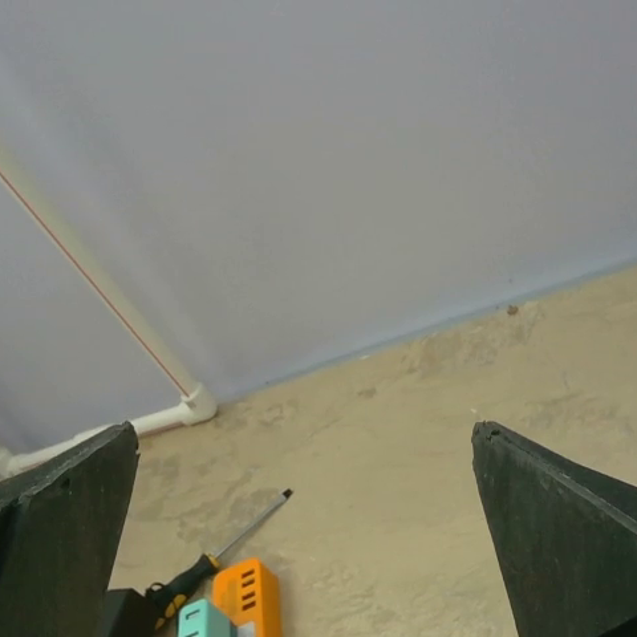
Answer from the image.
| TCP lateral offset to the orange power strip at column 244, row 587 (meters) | left by 0.055 |
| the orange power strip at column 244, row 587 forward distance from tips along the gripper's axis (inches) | 3.7 |
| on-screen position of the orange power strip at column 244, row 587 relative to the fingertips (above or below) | below |
